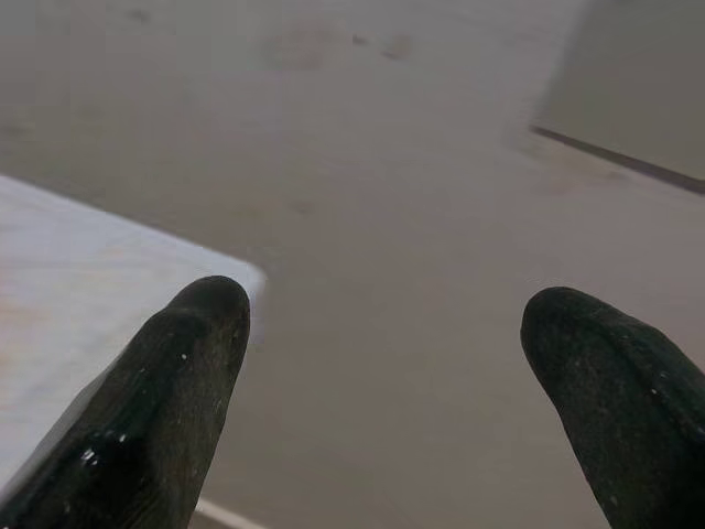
Prompt: The spot at pixel 43,256 is how far from the camera? Spell it out.
Response: two hundred thirty-seven millimetres

Prompt: What distance is the spot at pixel 95,233 from the camera at? Spell it out.
Response: two hundred sixty-eight millimetres

Prompt: From the camera's point of view, which is nearer: the spot at pixel 54,267 or the spot at pixel 520,251?
Response: the spot at pixel 54,267

Prompt: Give the depth of the spot at pixel 325,39 relative to the camera. Spell it out.
Response: four hundred seven millimetres

Prompt: how far the spot at pixel 520,251 from the spot at pixel 54,267
Spell it out.
Response: three hundred eighty-four millimetres

Prompt: Tell me which of the spot at pixel 266,85 and the spot at pixel 570,421 is more distant from the lens.
Response: the spot at pixel 266,85

Prompt: Between the spot at pixel 43,256 and the spot at pixel 266,85, how far is it? Spell it out.
Response: two hundred seventy-two millimetres

